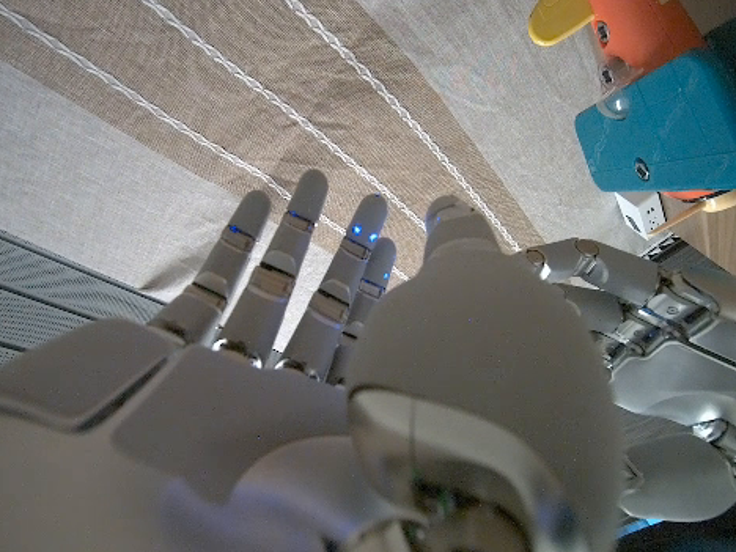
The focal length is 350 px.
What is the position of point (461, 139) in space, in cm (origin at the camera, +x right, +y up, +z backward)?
(16.1, 22.2, -63.6)

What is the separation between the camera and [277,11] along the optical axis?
453 mm

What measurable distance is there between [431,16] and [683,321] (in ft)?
1.582

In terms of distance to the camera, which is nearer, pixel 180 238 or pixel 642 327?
pixel 642 327

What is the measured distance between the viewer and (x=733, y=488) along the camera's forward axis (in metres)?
0.210

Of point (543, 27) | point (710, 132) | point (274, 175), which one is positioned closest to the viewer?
point (710, 132)

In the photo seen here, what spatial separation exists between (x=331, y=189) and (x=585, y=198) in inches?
22.91

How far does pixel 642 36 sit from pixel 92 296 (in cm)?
165.0

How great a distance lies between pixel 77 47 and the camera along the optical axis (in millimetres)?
415

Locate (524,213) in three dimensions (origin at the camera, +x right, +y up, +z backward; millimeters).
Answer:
(335, 125, -790)

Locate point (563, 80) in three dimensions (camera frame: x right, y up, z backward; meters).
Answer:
(0.329, 0.306, -0.630)

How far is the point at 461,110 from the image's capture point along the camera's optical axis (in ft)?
1.985

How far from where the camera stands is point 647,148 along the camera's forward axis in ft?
1.144

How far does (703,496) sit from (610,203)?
31.24 inches

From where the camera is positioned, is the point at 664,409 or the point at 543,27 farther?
the point at 543,27

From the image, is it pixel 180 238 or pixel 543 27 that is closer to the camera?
pixel 543 27

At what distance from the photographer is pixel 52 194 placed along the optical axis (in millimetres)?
502

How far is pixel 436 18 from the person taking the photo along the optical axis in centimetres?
51.0

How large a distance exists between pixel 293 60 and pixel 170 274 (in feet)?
1.350

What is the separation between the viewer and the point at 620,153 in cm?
39.6

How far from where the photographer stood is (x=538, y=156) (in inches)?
27.96

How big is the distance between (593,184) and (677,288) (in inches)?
28.38

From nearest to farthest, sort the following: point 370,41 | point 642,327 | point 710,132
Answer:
point 642,327, point 710,132, point 370,41
